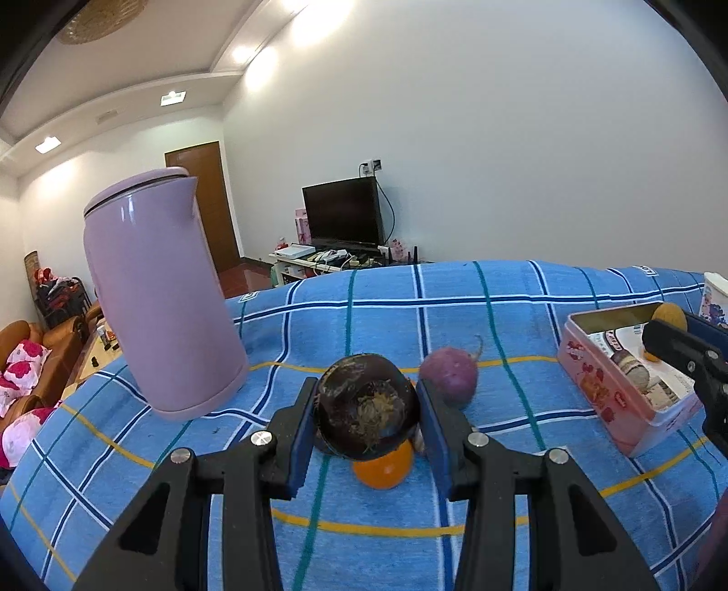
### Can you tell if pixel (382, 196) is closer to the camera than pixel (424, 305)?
no

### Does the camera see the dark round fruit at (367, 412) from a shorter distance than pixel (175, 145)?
yes

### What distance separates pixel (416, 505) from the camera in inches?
5.5 inches

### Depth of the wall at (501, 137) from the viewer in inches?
40.5 inches

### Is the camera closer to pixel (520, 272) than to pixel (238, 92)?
yes

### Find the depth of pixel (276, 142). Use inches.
92.4 inches

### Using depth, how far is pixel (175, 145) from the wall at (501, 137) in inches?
167.0 inches

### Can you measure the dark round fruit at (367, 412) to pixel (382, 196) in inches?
71.2 inches

